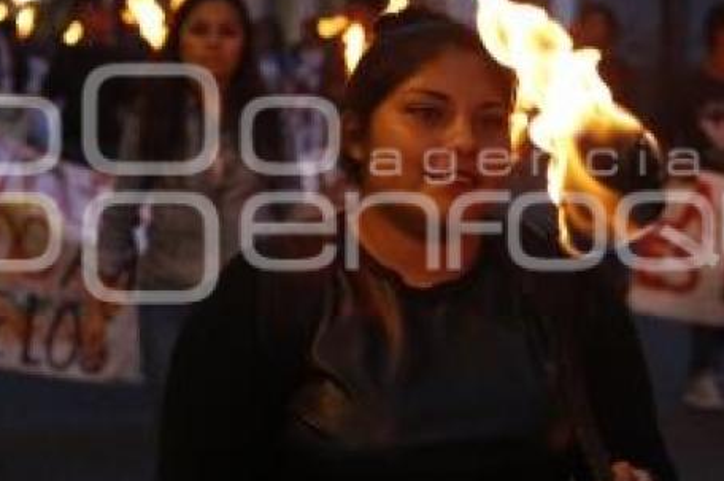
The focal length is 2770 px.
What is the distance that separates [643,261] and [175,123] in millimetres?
4803

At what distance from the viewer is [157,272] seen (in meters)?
8.66

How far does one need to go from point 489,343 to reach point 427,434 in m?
0.14

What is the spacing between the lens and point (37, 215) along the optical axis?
11658 mm

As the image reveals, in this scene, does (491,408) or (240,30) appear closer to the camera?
(491,408)

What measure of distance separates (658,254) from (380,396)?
9.63 m

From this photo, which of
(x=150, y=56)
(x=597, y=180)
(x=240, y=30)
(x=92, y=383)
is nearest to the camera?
(x=597, y=180)

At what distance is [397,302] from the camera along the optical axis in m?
3.56

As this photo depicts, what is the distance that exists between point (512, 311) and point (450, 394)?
144mm

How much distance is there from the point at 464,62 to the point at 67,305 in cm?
773

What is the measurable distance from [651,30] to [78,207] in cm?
2263

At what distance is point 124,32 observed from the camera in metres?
16.1

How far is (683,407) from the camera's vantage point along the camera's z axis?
11856 mm

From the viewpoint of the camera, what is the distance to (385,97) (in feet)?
12.0

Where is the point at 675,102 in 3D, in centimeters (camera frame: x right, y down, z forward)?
(135, -60, 1194)

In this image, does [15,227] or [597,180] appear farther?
[15,227]

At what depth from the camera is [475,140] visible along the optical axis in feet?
11.8

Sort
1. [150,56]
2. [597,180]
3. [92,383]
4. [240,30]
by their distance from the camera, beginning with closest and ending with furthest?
[597,180] < [240,30] < [150,56] < [92,383]

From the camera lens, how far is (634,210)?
3.67m

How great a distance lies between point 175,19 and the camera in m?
8.63

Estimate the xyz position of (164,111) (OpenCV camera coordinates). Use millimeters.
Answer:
(-621, -404, 8701)

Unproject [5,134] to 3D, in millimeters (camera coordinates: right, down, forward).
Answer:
(-1588, -474, 12366)

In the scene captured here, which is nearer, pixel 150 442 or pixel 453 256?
pixel 453 256
